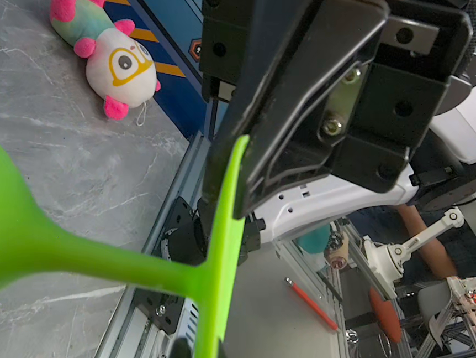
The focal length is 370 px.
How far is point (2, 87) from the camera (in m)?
0.444
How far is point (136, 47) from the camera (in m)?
0.575
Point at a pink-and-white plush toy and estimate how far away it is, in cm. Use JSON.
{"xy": [120, 67], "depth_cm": 54.4}
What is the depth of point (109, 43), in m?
0.548
